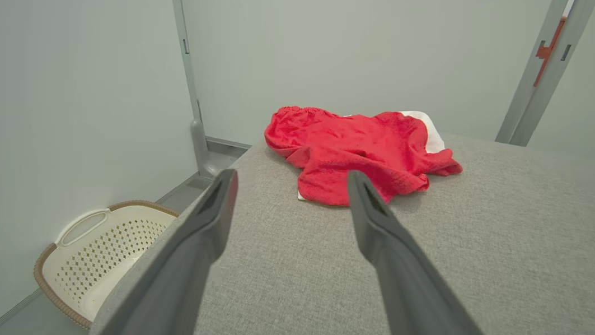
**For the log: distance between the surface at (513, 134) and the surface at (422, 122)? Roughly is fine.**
~52 cm

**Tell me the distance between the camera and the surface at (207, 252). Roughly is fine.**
~8 cm

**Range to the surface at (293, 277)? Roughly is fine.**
~23 cm

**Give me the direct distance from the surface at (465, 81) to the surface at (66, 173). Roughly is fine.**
~90 cm

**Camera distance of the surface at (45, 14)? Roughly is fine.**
~39 cm

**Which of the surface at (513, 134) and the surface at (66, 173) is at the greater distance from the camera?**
the surface at (513, 134)

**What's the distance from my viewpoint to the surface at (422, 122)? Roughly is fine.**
~37 cm

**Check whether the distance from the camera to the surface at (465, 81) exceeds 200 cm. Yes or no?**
no

